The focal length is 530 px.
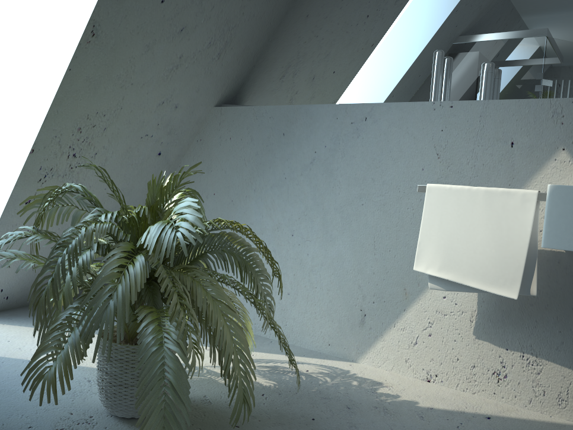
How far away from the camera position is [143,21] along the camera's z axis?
225cm

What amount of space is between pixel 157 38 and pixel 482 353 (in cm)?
196

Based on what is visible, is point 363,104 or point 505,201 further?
point 363,104

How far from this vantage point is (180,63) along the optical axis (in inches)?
101

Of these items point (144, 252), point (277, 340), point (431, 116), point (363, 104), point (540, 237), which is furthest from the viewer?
point (277, 340)

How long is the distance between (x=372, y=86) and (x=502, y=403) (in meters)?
1.52

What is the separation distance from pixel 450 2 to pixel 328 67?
2.11 ft

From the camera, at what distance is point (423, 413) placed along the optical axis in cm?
200

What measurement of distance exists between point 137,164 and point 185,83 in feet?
1.75

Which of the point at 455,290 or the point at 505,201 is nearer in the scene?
the point at 505,201

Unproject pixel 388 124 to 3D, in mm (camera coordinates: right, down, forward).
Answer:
(461, -409, 2395)

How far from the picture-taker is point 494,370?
2169mm

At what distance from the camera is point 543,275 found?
2.06 m

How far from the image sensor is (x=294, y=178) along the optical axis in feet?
8.79

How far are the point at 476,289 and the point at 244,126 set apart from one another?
1.47m

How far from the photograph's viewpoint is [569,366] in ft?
6.63

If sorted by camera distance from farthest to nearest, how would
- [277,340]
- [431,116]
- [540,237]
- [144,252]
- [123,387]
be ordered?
[277,340] > [431,116] > [540,237] > [123,387] > [144,252]

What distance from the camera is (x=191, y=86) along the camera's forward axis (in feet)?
8.95

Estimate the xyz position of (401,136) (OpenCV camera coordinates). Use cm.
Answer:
(52, -35, 236)

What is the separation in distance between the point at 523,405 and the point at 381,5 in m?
1.88

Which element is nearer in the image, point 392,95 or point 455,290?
point 455,290

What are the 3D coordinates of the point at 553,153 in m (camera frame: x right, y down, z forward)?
(1.02, -0.24, 2.03)

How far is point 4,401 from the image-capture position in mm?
1868
